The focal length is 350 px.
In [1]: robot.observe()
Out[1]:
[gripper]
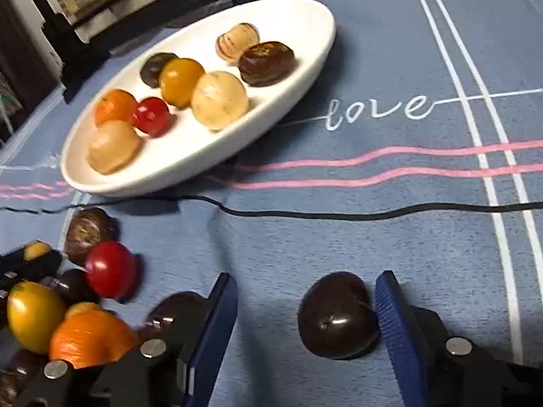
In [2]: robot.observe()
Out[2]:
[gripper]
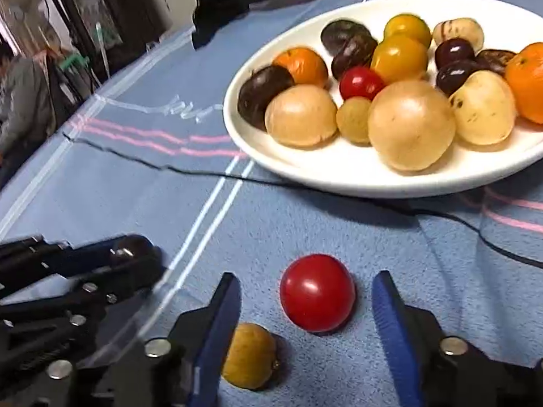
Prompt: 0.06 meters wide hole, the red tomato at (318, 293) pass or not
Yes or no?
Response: yes

